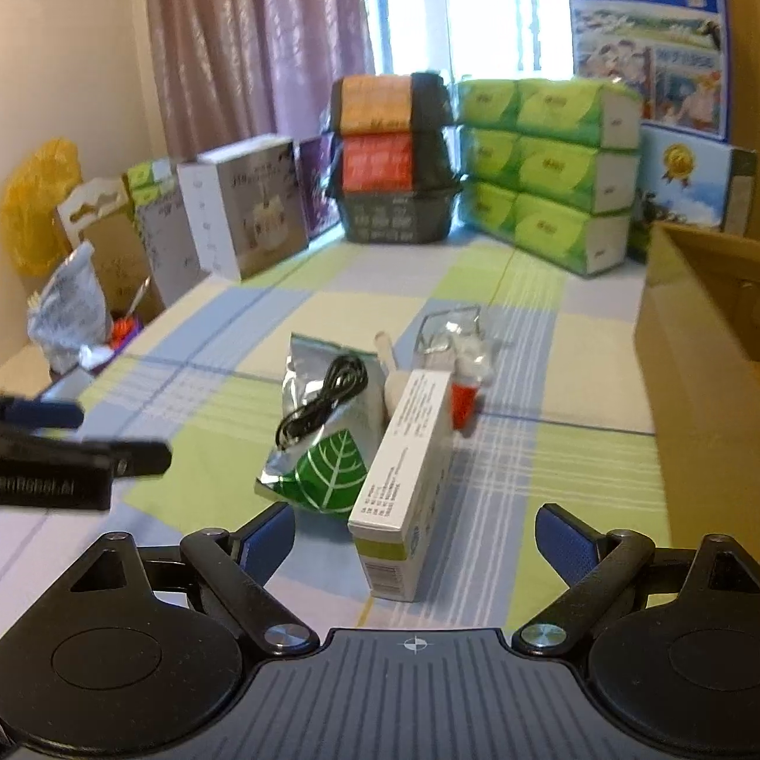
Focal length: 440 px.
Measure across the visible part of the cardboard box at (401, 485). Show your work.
Actual span ≈ 13.5 cm
Opposite edges: (372, 593), (433, 371)
Span in the image = sqrt((433 - 372)^2 + (593 - 371)^2) = 230 px
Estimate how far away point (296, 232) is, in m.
0.610
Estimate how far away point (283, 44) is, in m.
1.125
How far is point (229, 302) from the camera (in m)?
0.528
